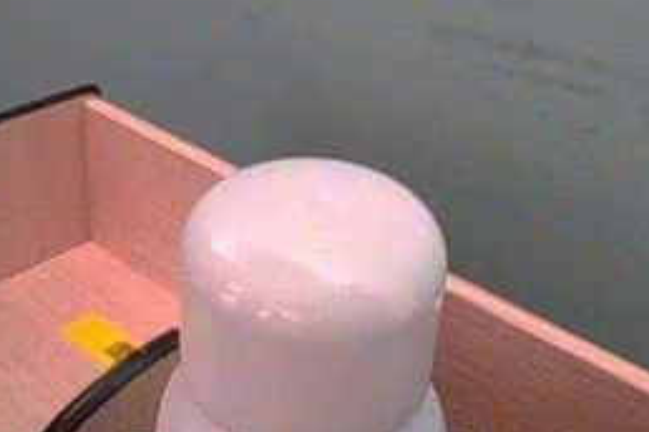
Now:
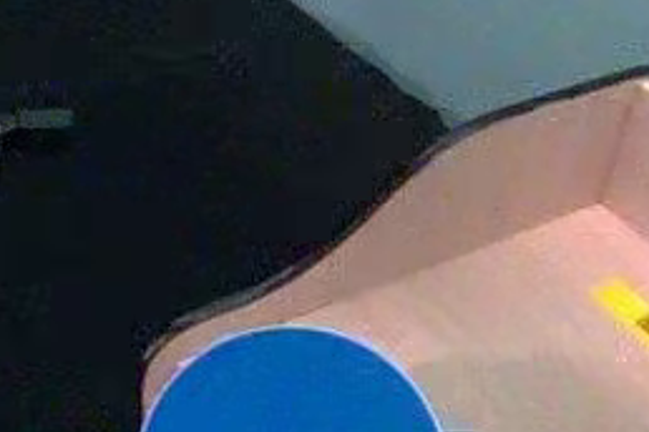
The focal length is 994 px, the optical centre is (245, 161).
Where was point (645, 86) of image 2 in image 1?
[88, 104]
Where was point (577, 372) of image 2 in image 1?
[26, 416]
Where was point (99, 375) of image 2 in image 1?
out of view
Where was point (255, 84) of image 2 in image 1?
out of view
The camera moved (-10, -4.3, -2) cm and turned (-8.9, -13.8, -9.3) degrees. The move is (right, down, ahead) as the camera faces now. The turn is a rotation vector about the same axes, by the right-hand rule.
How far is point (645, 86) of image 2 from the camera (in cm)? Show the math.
Same point in image 1: (88, 104)
Lens distortion: small
Without the rotation = (88, 104) rotated by (8.9, 13.8, 9.3) degrees = (352, -58)
Shift in x = 352 − 645 = -293 px
Pixels from centre = 352 − 245 = 107 px
Depth = (focal length × move right − pixels from centre × move ahead) ÷ shift = (994 × (-10) − 107 × (-2)) ÷ (-293) = (-9940 − (-214)) ÷ (-293) = -9726 ÷ (-293) = 33.2 cm
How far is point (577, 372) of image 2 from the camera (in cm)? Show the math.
Same point in image 1: (26, 416)
Lens distortion: small
Without the rotation = (26, 416) rotated by (8.9, 13.8, 9.3) degrees = (247, 234)
Shift in x = 247 − 577 = -330 px
Pixels from centre = 247 − 245 = 2 px
Depth = (focal length × move right − pixels from centre × move ahead) ÷ shift = (994 × (-10) − 2 × (-2)) ÷ (-330) = (-9940 − (-4)) ÷ (-330) = -9936 ÷ (-330) = 30.1 cm
